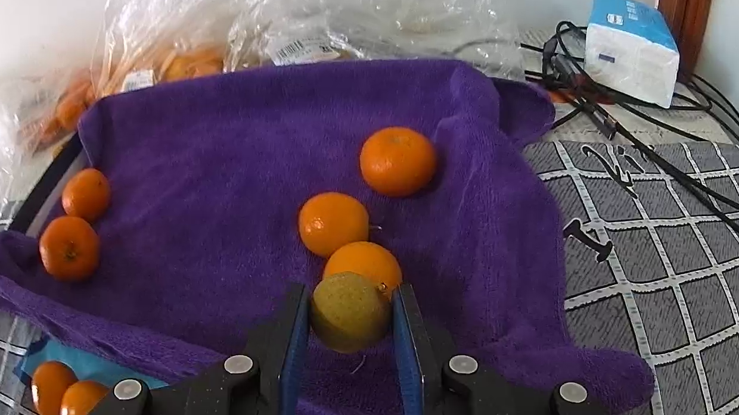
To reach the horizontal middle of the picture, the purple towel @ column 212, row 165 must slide right.
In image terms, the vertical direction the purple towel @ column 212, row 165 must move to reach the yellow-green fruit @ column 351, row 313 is down.
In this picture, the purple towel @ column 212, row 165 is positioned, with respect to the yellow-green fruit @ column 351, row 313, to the left.
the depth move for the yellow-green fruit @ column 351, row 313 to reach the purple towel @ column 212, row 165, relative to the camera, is farther
